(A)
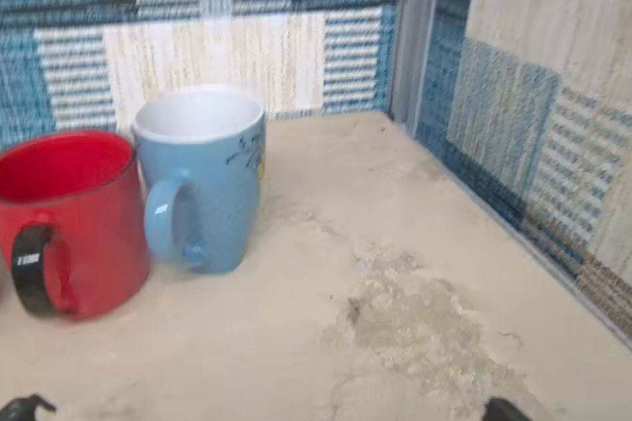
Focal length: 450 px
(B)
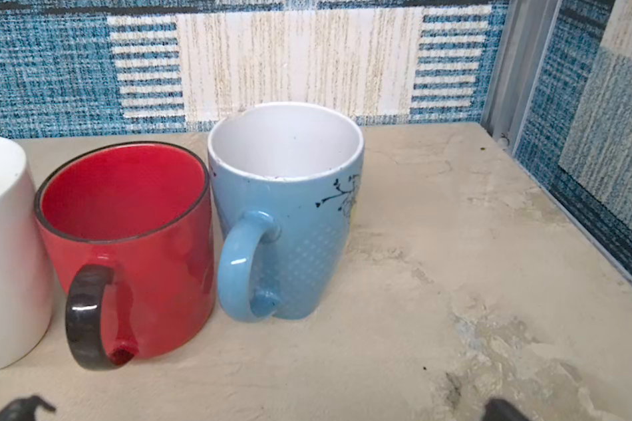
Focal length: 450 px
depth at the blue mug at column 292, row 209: 21.0 centimeters
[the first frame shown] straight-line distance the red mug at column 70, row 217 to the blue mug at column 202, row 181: 7.2 centimeters
